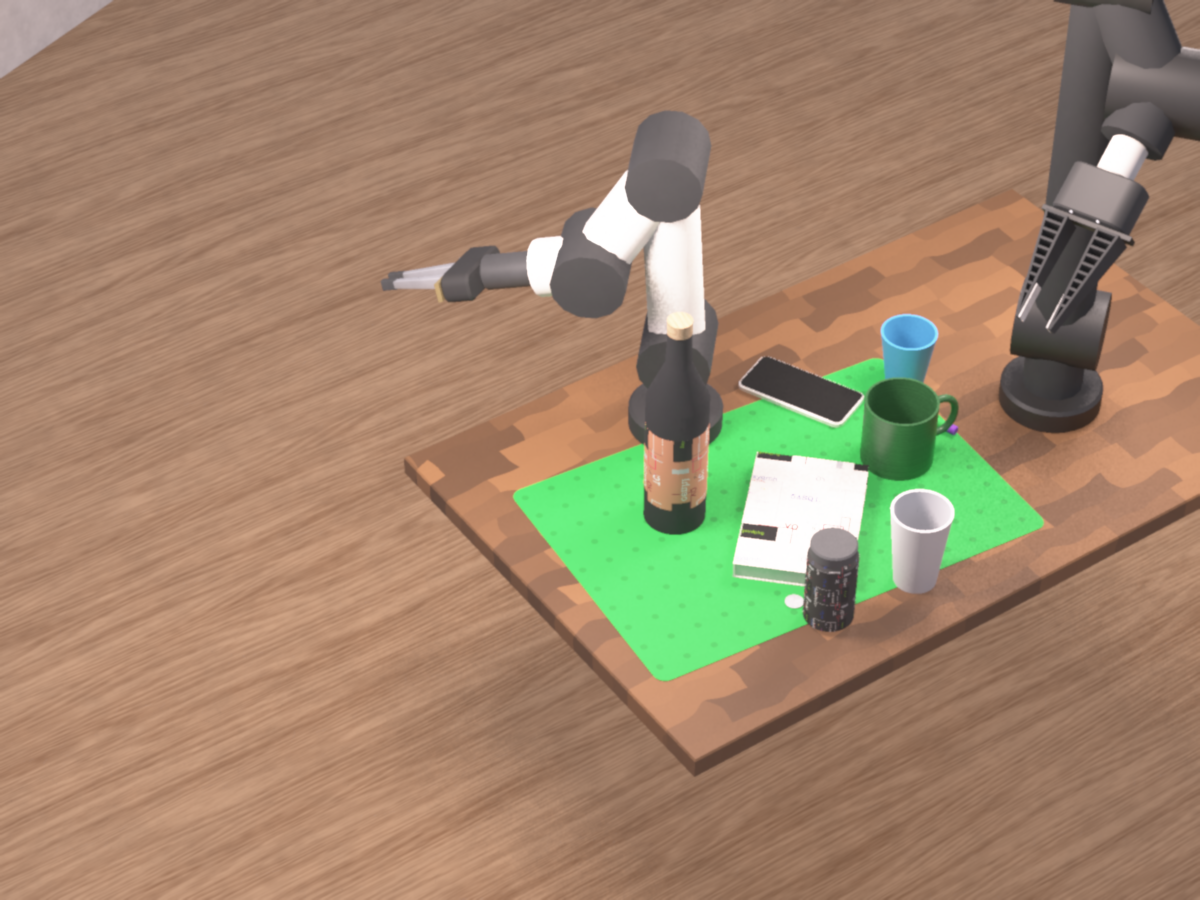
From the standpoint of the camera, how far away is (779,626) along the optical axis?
3.106m

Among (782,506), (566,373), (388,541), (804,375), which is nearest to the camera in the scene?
(782,506)

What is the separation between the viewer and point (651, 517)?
10.561ft

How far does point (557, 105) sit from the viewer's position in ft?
16.799

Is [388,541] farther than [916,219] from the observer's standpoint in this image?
No

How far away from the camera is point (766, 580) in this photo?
3.162 meters

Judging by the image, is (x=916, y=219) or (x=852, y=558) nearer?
(x=852, y=558)

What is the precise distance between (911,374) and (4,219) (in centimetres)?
208.7

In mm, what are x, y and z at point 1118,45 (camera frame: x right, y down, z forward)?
(568, -443, 2932)

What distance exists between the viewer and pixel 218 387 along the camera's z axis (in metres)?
4.493

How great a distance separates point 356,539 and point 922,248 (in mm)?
1083

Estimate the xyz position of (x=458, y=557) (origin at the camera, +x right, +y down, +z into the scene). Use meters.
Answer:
(-0.221, 0.168, 4.188)

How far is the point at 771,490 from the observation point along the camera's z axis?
10.655ft

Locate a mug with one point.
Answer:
(902, 427)

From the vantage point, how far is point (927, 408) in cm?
330.8

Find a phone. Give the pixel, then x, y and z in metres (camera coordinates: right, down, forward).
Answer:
[801,391], at (0.257, -0.074, 3.409)

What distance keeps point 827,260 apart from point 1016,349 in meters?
1.466

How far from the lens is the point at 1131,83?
2.931m

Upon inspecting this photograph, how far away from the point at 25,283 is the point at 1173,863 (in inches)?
87.76
